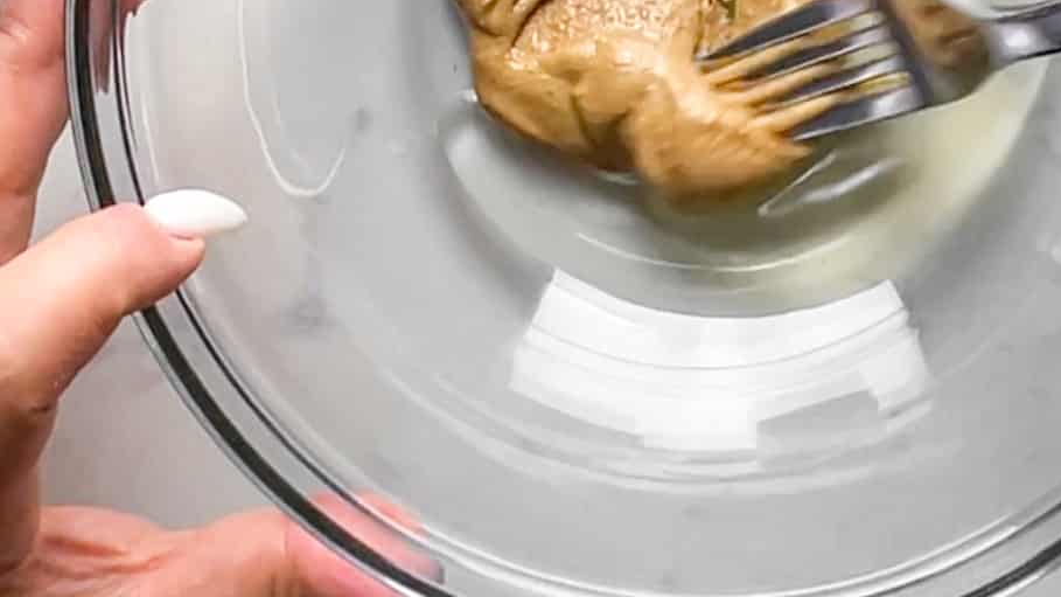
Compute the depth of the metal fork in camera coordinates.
Roughly 51.9 centimetres
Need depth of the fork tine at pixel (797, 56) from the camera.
Roughly 55.1 centimetres
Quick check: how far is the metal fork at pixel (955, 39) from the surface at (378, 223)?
Roughly 14.2 centimetres
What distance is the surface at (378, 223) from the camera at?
Roughly 57.3 centimetres
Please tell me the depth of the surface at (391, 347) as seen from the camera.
Roughly 56.3 centimetres
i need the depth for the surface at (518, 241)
Roughly 58.2 centimetres
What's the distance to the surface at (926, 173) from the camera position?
Roughly 57.7 centimetres
